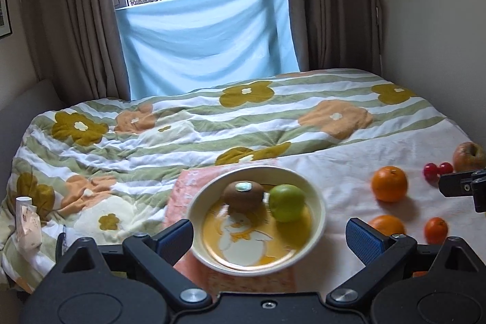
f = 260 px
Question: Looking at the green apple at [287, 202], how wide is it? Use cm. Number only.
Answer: 5

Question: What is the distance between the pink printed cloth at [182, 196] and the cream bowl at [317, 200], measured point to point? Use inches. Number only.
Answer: 9

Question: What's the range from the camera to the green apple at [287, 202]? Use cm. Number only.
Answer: 33

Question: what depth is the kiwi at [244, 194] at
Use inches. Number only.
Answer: 14

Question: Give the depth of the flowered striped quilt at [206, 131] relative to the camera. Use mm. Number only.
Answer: 991

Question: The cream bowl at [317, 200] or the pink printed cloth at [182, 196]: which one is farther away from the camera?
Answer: pink printed cloth

